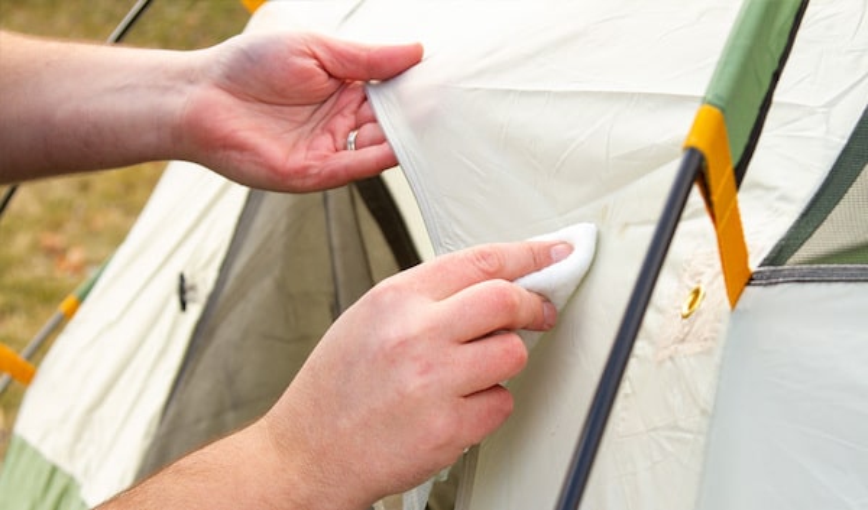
Query: How far is the tent pole sleeve seen at [721, 197] from where the picture was taken in m? Number only.
Result: 1.06
Query: In this picture, how far from the camera is the white sponge seen at [562, 270] in m? Number only.
Result: 1.17
Query: The tent pole sleeve seen at [721, 197] from the white sponge seen at [562, 270], distance in m? Number only.
Result: 0.15
Query: Relative to the camera, is the surface at [324, 124] farther off than the surface at [527, 107]? (Y/N)
Result: Y
Query: Let me know the depth of the surface at [507, 188]. Answer in m. Number only.
Result: 1.28
